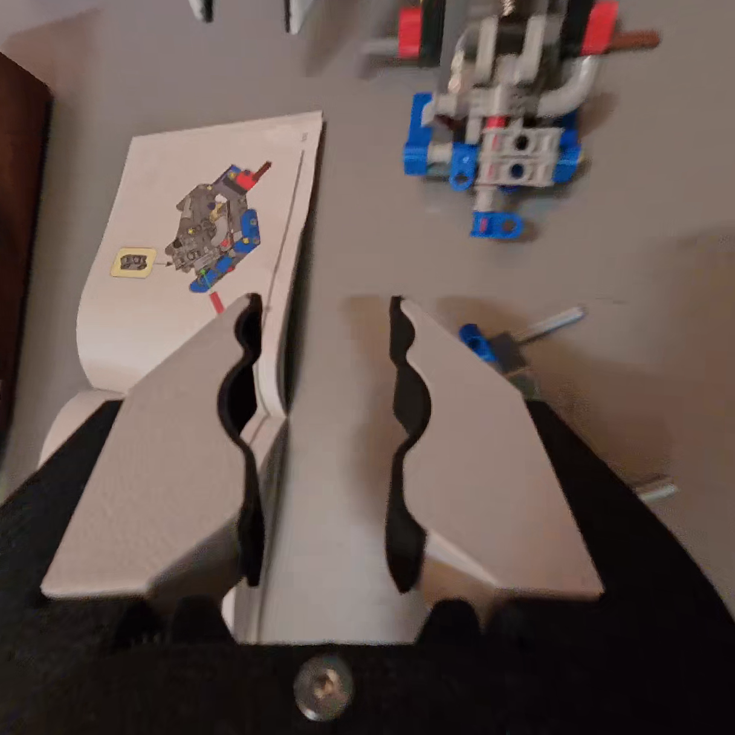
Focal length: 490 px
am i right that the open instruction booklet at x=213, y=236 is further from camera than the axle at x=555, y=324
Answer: Yes.
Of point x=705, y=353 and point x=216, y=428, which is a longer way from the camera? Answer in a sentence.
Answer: It's point x=705, y=353.
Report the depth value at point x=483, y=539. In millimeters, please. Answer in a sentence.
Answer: It's about 72 mm away.
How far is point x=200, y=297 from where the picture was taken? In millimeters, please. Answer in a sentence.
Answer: The camera is 200 mm from point x=200, y=297.
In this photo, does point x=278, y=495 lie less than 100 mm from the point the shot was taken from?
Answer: No.
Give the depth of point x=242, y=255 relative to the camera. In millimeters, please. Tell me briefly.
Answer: Somewhere near 200 mm.
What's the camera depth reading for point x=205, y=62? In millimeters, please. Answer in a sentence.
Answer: The camera is 230 mm from point x=205, y=62.
